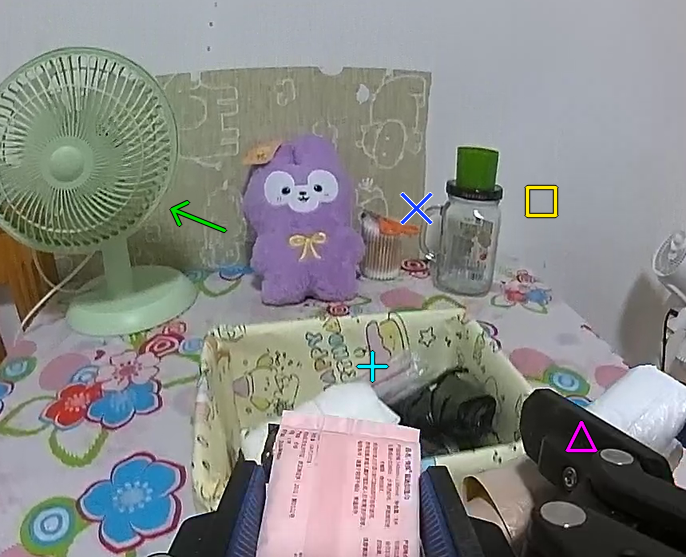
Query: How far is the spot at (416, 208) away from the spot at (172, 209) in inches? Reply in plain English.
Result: 13.9 inches
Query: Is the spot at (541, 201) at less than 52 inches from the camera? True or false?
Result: True
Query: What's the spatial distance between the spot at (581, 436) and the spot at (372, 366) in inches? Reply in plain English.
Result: It's about 10.4 inches.
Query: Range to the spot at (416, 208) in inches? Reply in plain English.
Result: 28.3 inches from the camera.
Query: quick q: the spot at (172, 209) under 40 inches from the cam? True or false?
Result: True
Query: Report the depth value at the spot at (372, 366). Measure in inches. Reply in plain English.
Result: I'd estimate 14.0 inches.
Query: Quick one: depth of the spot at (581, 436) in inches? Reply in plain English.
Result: I'd estimate 3.8 inches.
